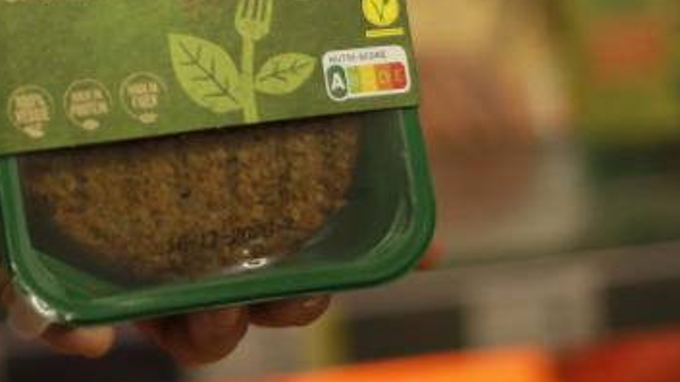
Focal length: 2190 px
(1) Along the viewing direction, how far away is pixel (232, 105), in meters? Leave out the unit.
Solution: 0.658
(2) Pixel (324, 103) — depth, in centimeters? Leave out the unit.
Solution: 66.5
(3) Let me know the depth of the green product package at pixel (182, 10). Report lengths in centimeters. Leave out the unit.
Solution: 66.2
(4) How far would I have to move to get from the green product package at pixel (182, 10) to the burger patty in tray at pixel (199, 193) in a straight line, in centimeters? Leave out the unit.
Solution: 5.6
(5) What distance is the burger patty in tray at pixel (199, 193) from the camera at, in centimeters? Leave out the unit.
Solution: 66.5
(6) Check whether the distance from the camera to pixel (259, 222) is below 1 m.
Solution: Yes.
